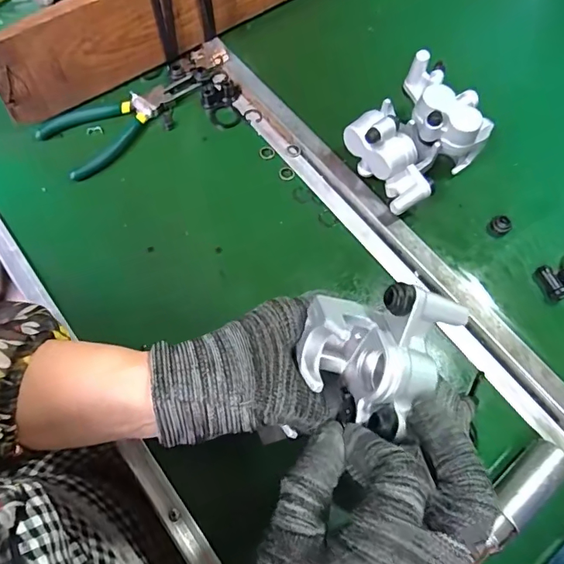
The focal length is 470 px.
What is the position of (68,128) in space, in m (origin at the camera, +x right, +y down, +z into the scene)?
(-0.210, -0.151, 0.461)

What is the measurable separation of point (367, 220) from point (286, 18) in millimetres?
291

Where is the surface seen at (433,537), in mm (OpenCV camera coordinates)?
(62, 105, 192)

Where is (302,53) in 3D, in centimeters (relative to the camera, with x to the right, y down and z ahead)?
(2.6, -28.5, 58.2)

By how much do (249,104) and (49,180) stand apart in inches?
8.32

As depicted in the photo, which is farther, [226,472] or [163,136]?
[226,472]

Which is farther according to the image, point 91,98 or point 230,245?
point 91,98

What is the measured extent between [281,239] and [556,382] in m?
0.258

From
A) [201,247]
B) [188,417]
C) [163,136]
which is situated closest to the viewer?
[188,417]

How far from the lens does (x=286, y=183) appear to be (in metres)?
0.458

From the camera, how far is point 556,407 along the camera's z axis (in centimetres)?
37.4

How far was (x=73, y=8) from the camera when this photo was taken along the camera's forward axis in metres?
0.400

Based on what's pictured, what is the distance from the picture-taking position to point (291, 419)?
23.9 cm

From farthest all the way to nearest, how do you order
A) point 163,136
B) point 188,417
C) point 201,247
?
point 163,136 > point 201,247 > point 188,417

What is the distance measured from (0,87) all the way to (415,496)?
45.3cm

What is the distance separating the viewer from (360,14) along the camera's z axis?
23.01 inches

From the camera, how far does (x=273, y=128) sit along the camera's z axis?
18.96 inches

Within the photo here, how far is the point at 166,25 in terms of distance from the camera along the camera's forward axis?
470 millimetres

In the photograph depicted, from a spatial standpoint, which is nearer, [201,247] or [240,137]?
[201,247]

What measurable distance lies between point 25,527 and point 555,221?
492 mm

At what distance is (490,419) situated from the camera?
381 millimetres

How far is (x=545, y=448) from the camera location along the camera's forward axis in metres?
0.348

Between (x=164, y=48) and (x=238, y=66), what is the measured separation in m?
0.079
